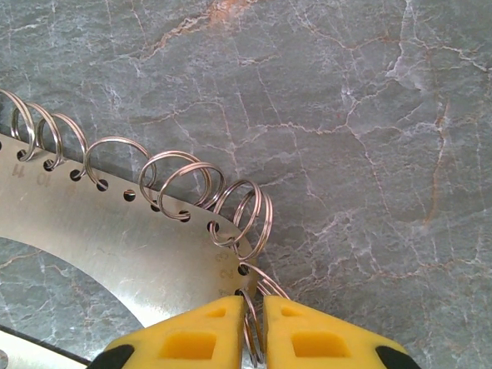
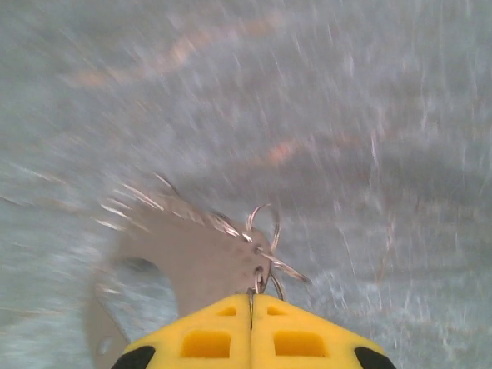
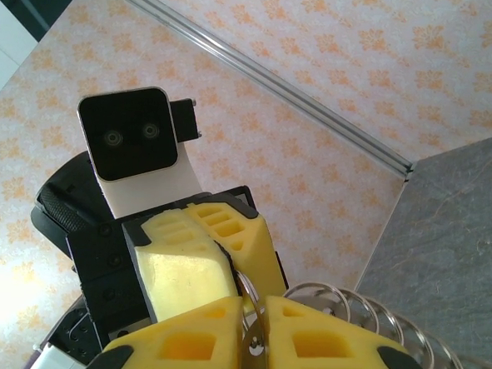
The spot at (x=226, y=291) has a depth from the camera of 0.098 m.
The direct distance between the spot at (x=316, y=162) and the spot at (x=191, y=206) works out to 0.719 m.
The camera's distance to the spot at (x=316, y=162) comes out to 0.839 m.
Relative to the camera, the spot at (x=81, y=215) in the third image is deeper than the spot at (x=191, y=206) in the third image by 0.068 m.
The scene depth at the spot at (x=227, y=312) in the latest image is 0.078 m.
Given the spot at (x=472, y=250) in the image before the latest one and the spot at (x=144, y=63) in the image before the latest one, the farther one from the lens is the spot at (x=144, y=63) in the image before the latest one.
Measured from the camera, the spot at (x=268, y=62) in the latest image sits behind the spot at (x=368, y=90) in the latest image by 0.107 m.
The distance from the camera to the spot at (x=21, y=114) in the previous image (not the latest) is 0.266 m.
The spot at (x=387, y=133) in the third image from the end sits 0.111 m from the camera.
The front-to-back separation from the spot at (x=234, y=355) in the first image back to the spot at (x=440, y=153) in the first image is 0.047 m.
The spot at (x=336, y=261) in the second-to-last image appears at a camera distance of 0.199 m.
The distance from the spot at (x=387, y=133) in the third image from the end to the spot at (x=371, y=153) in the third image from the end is 0.009 m.
